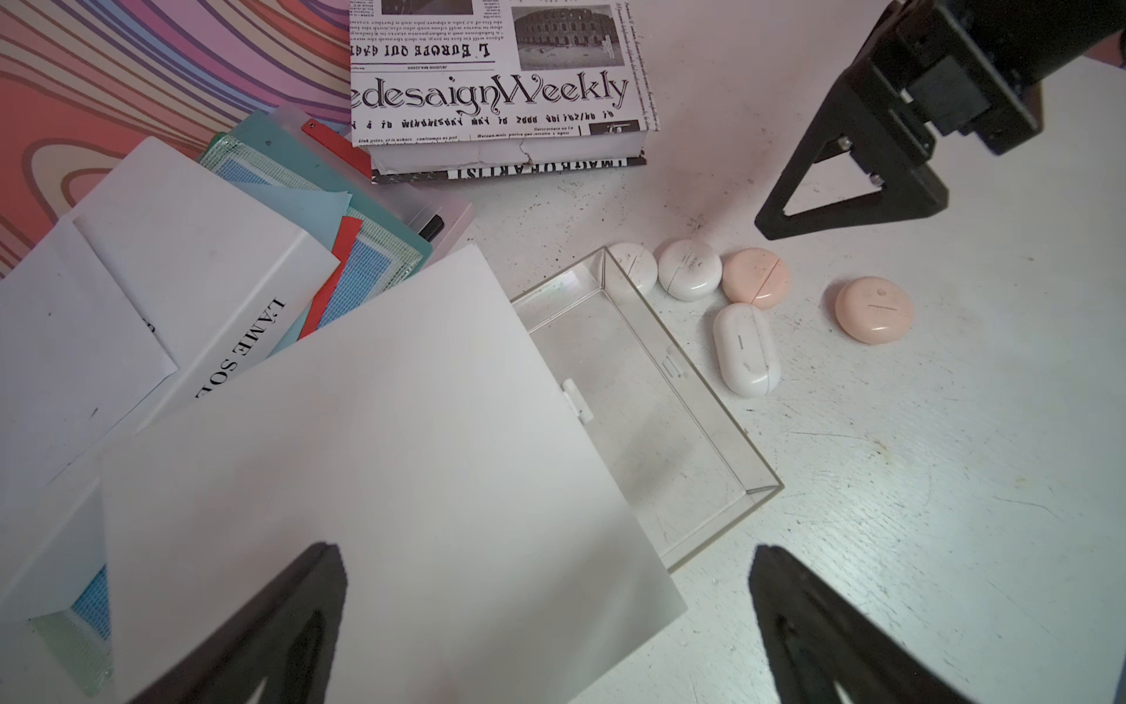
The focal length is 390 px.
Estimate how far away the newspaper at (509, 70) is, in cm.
32.9
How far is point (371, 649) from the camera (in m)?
0.12
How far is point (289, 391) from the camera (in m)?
0.16
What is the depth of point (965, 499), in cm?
25.0
